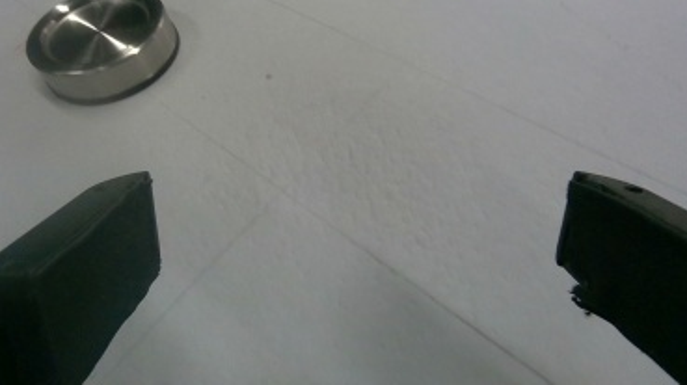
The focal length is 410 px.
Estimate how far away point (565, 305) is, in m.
0.140
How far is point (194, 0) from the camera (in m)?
0.248
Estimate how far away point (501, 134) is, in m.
0.180
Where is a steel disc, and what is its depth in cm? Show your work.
Pixel: (101, 41)
Opposite edges: (42, 74), (166, 12)
Apparent size = sqrt((166 - 42)**2 + (74 - 12)**2) = 139 px
Physical size ~ 6.7 cm
Depth = focal length * physical size / apparent size = 410 * 6.7 / 139 = 19.8 cm
